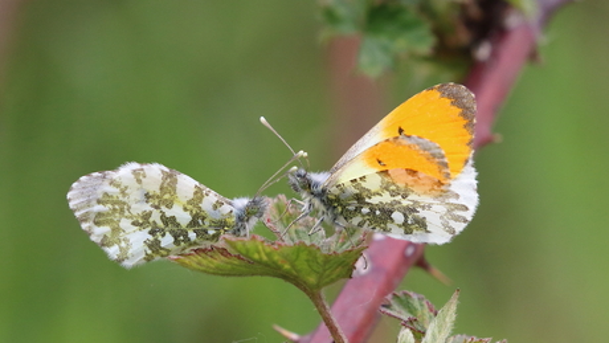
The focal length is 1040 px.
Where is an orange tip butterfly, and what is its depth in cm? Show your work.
Pixel: (404, 171)
Edges: (305, 213), (473, 133)
Size in the image = √((473 − 305)² + (213 − 133)²) = 186 px
Physical size ≈ 2.3 cm
Distance = focal length × physical size ÷ size in the image = 1040 × 2.3 ÷ 186 = 12.9 cm
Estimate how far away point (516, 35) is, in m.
0.163
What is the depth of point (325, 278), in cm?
10.6
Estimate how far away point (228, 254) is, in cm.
10.3
